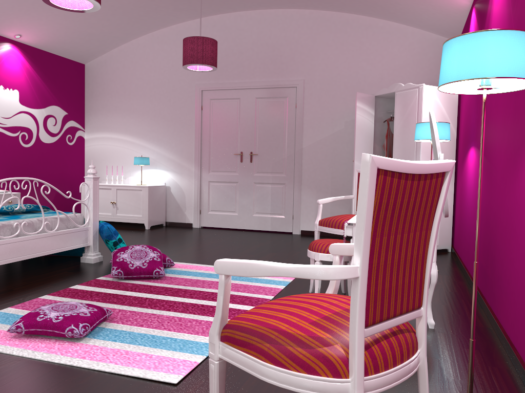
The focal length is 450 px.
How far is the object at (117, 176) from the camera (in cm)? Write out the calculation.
Edges: (111, 165), (111, 184)
True size ≈ 27.8 cm
Size in the image = 184 − 165 = 19 px
Depth = focal length × true size ÷ size in the image = 450 × 27.8 ÷ 19 = 658.4 cm
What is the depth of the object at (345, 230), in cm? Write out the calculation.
Edges: (346, 221), (344, 243)
True size ≈ 13.3 cm
Size in the image = √((346 − 344)² + (243 − 221)²) = 22 px
Depth = focal length × true size ÷ size in the image = 450 × 13.3 ÷ 22 = 272.0 cm
